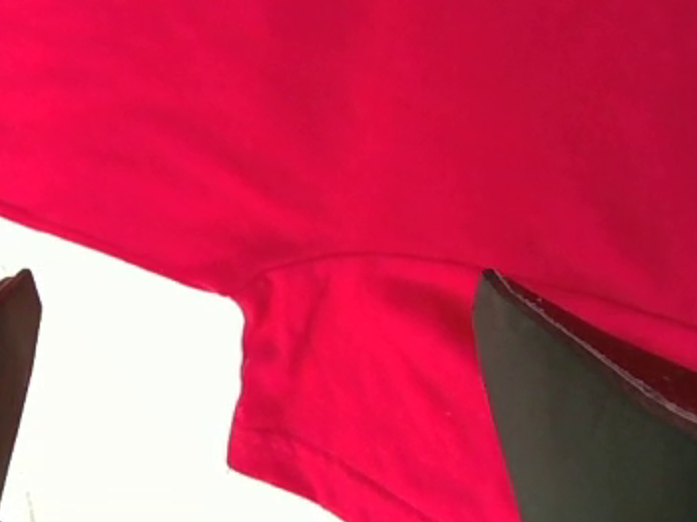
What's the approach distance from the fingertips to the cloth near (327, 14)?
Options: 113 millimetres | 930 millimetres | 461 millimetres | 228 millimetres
113 millimetres
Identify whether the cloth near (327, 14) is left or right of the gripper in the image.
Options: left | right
right
